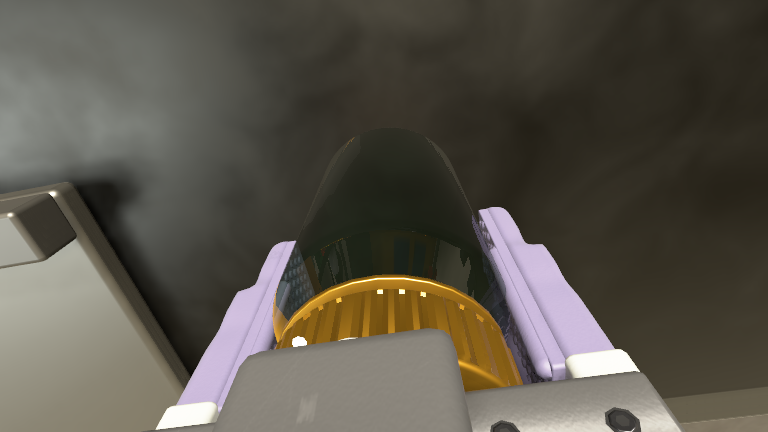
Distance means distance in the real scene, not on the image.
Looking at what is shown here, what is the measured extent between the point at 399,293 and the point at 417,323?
0.034ft

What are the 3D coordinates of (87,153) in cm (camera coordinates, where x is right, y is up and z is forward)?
(-16.9, 3.6, 22.0)

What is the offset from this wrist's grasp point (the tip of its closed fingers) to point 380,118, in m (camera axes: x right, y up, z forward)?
(-0.005, 0.069, 0.053)

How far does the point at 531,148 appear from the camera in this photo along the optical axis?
21.8 centimetres

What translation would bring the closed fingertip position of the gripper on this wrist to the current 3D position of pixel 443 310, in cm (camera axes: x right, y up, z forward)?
(0.9, -0.4, -8.0)

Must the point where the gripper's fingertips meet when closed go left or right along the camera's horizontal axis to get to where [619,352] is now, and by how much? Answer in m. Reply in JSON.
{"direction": "right", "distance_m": 0.045}

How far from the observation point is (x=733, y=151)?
21.8 cm

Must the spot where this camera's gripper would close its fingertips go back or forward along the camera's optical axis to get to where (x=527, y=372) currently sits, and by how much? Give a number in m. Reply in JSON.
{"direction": "back", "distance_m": 0.054}

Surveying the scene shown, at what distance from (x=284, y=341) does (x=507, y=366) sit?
0.153 ft

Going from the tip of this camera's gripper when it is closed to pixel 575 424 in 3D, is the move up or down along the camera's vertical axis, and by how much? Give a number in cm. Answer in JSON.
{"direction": "down", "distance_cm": 1.7}

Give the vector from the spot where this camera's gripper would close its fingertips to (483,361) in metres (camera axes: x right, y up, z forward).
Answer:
(0.015, -0.011, -0.087)

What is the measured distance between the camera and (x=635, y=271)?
0.256 meters

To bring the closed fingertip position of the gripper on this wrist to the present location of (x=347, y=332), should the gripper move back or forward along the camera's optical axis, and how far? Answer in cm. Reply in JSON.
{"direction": "back", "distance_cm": 8.6}

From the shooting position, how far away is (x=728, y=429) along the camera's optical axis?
1.671 metres

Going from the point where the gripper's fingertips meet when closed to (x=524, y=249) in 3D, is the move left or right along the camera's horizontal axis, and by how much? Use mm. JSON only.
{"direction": "right", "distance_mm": 40}

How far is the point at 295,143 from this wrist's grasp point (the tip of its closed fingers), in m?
0.098

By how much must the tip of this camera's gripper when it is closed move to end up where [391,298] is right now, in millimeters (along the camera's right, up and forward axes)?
(-2, -1, -79)

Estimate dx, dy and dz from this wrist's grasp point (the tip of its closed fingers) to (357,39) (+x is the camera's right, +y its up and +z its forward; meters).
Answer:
(-0.016, 0.104, 0.035)

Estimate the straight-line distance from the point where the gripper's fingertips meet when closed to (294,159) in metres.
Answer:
0.097
